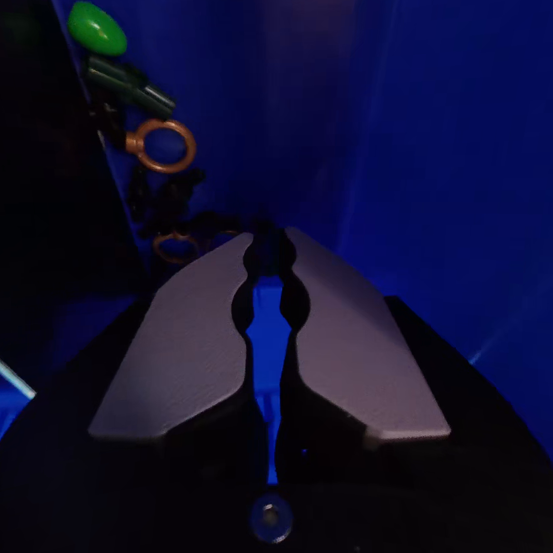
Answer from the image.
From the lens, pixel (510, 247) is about 0.064 m away.
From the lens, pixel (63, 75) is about 0.088 m away.
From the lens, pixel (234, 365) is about 0.077 m away.
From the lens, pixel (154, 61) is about 0.096 m away.
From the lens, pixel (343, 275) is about 0.102 m away.
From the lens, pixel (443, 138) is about 0.079 m away.
